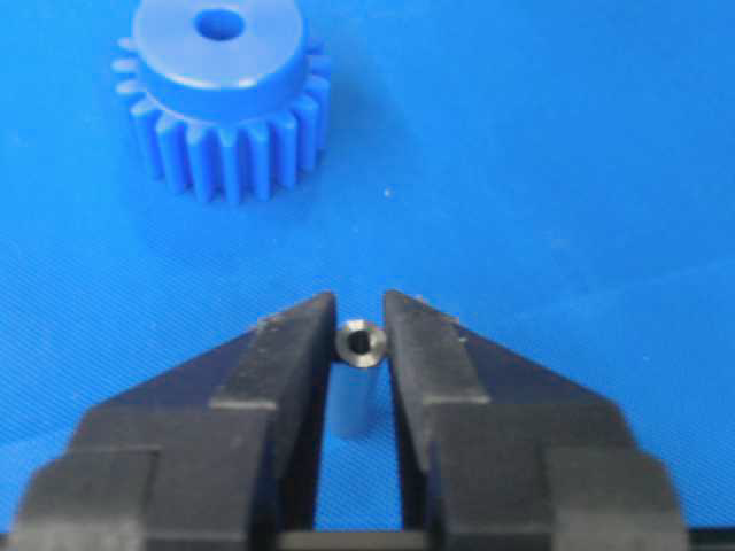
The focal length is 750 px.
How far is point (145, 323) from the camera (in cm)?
21.0
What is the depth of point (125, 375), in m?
0.202
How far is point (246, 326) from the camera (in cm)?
21.3
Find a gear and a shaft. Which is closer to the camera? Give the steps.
Gear: pixel (218, 98), depth ≈ 20.3 cm
Shaft: pixel (360, 343), depth ≈ 15.6 cm
Comparison: 15.6 < 20.3
Closer to the camera: shaft
